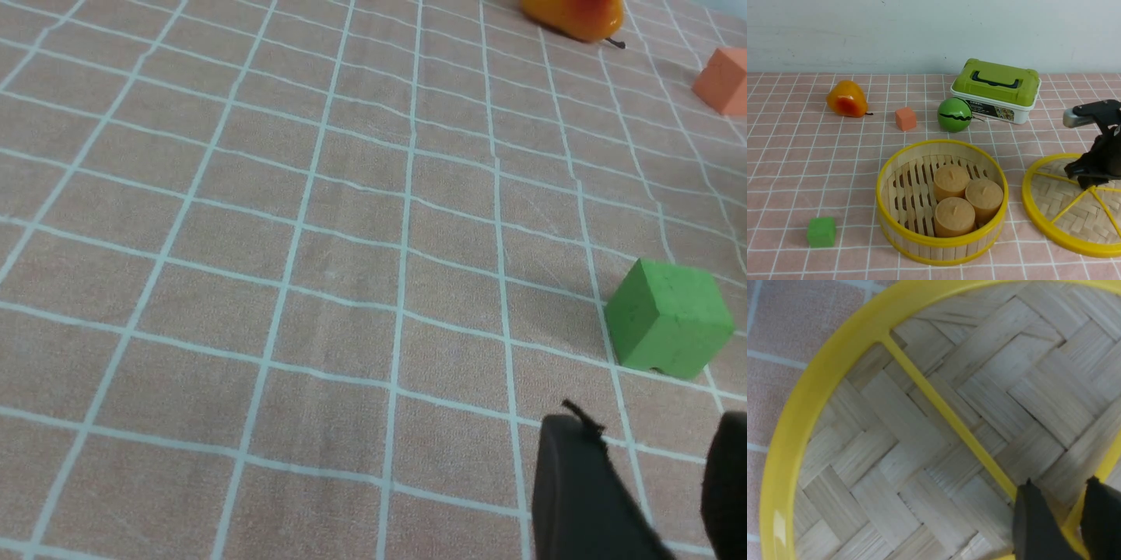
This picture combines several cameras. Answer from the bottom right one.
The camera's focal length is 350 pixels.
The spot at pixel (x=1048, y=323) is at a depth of 13.8 centimeters.
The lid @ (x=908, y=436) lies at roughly 13.7 centimeters from the camera.
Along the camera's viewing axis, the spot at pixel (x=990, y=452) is 13.7 centimeters out.
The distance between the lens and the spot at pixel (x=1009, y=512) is 13.6 centimeters.
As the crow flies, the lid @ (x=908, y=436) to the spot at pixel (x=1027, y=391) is 4.9 centimeters.
